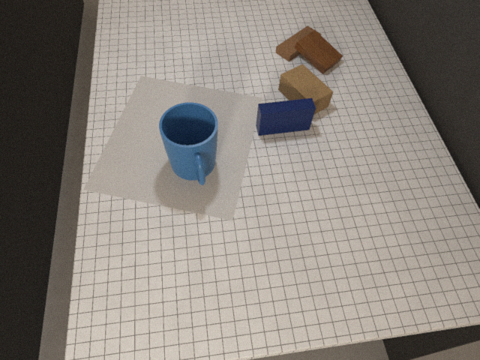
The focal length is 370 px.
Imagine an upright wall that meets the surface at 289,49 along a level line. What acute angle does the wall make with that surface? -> 89 deg
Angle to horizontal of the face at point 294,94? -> 89 deg
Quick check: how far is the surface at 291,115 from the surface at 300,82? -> 3.8 in
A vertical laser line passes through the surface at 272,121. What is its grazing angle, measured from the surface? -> 0 deg
